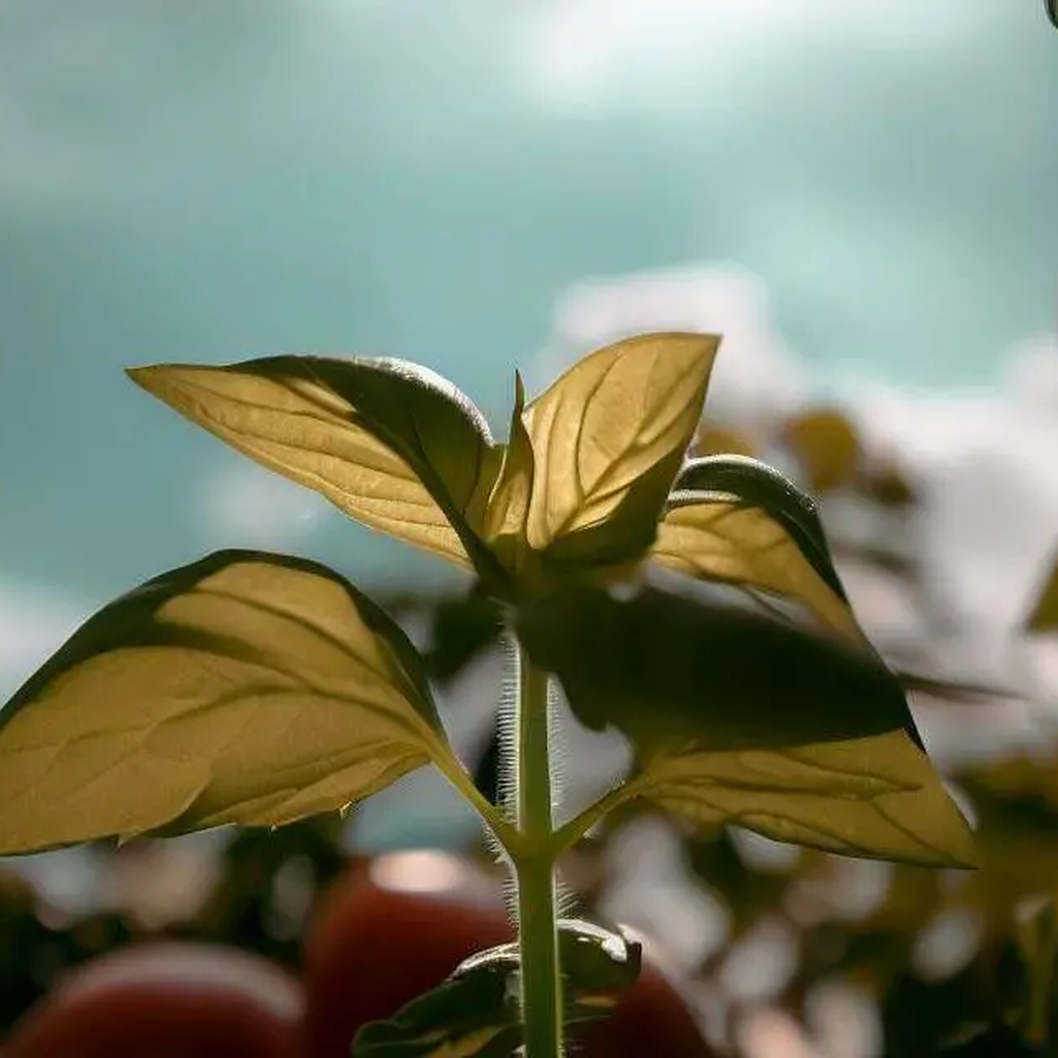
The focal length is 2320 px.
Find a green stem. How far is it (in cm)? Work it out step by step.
Position in the image: (534, 865)
Edges: (518, 645), (541, 1055)
Apparent span = √((541 - 518)² + (1055 - 645)²) = 411 px
Physical span ≈ 4.0 cm
Distance = focal length · physical span / apparent span = 2320 · 4.0 / 411 = 22.6 cm
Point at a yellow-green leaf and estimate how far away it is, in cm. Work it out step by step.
Position in the image: (352, 437)
Edges: (133, 369), (491, 488)
Apparent span = √((491 - 133)² + (488 - 369)²) = 377 px
Physical span ≈ 3.6 cm
Distance = focal length · physical span / apparent span = 2320 · 3.6 / 377 = 22.2 cm
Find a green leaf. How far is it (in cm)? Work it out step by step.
Position in the image: (708, 673)
Edges: (518, 635), (908, 710)
Apparent span = √((908 - 518)² + (710 - 635)²) = 397 px
Physical span ≈ 3.1 cm
Distance = focal length · physical span / apparent span = 2320 · 3.1 / 397 = 18.1 cm
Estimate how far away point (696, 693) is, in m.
0.183
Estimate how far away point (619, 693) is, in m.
0.183
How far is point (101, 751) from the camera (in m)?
0.221
